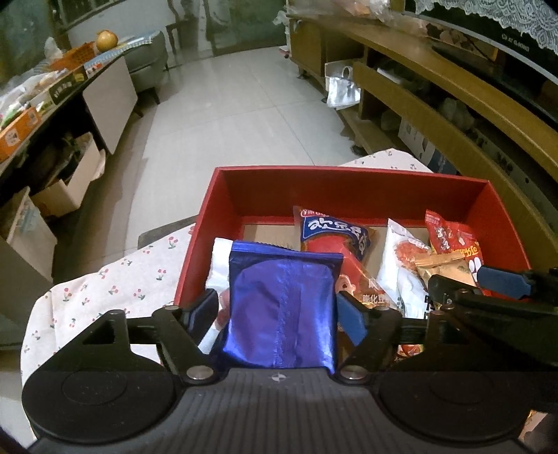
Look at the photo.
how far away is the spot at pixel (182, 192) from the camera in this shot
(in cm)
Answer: 73.7 centimetres
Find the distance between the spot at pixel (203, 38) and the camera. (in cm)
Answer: 185.7 centimetres
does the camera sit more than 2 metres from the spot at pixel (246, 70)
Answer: no
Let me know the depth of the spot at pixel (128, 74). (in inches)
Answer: 36.3 inches
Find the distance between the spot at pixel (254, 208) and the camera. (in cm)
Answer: 26.1 centimetres
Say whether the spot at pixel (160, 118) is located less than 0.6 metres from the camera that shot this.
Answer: no
